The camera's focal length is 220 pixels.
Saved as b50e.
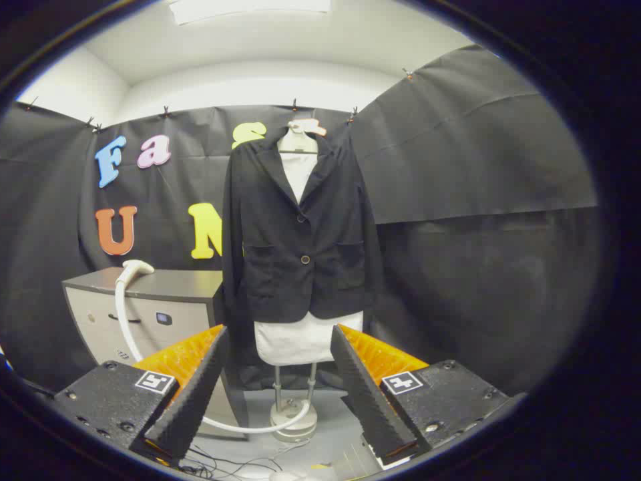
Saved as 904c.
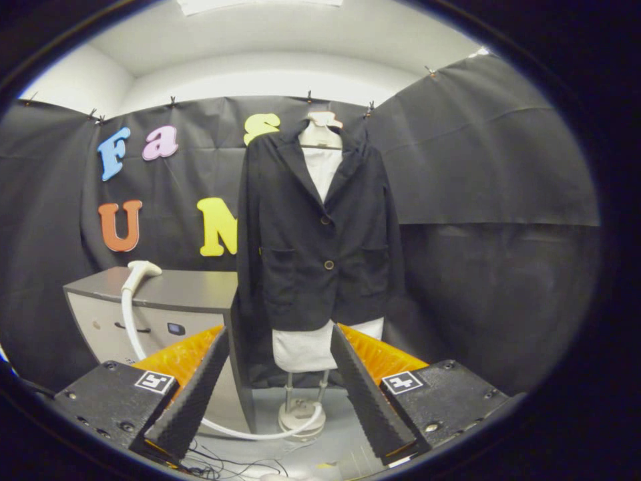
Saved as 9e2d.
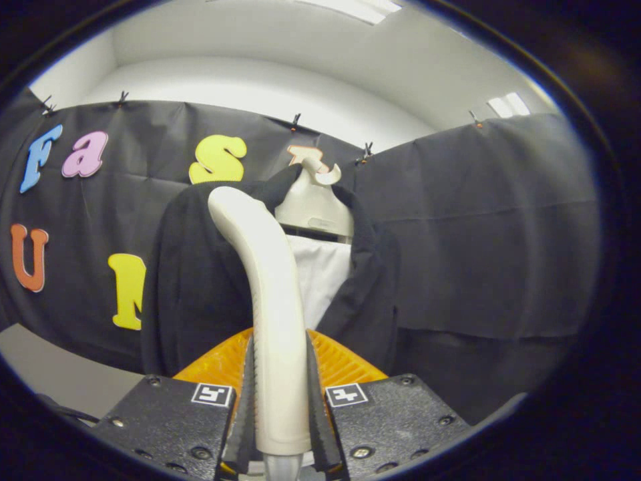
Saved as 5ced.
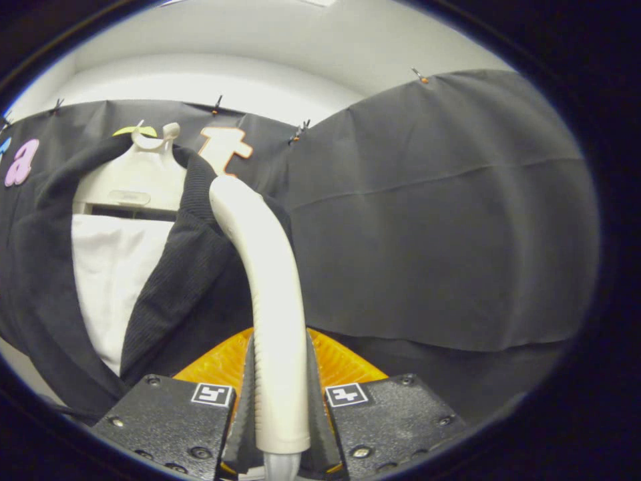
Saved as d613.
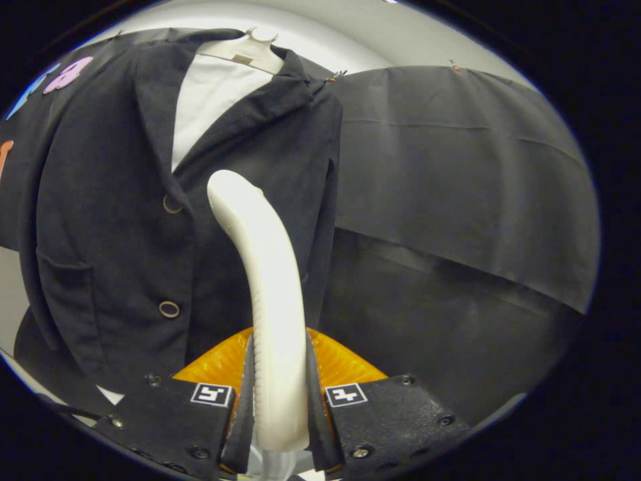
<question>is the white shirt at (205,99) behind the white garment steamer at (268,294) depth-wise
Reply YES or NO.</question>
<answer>YES</answer>
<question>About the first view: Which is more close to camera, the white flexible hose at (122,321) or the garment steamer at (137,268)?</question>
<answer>It looks like the white flexible hose is nearer.</answer>
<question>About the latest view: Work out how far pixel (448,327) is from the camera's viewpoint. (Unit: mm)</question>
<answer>Looks like 388 mm.</answer>
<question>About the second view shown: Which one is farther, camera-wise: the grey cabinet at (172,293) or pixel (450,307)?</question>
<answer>It's pixel (450,307).</answer>
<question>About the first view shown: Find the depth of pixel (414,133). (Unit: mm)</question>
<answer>Looks like 693 mm.</answer>
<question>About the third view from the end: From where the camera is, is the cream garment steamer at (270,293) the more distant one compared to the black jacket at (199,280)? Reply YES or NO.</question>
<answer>NO</answer>
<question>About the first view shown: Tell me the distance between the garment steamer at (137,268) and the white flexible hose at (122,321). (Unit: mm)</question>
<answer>I'd say 240 mm.</answer>
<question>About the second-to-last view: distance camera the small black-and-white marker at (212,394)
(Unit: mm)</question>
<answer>It's roughly 49 mm from the lens.</answer>
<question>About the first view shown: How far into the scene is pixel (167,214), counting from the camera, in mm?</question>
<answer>Pixel (167,214) sits about 874 mm away.</answer>
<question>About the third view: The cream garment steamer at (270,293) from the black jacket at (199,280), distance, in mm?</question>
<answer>It's about 126 mm.</answer>
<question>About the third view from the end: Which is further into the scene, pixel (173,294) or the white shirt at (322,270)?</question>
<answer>That's the white shirt at (322,270).</answer>
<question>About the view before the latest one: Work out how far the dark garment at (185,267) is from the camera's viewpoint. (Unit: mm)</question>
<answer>The dark garment at (185,267) sits about 144 mm away.</answer>
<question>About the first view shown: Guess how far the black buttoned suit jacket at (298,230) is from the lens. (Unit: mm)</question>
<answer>It's about 560 mm away.</answer>
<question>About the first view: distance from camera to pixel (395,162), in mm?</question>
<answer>I'd estimate 830 mm.</answer>
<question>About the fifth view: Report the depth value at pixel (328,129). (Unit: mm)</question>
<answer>That's 246 mm.</answer>
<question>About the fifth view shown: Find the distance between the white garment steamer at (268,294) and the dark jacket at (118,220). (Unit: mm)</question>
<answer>I'd say 145 mm.</answer>
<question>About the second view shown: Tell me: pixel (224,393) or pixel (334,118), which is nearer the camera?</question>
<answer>The nearer one is pixel (224,393).</answer>
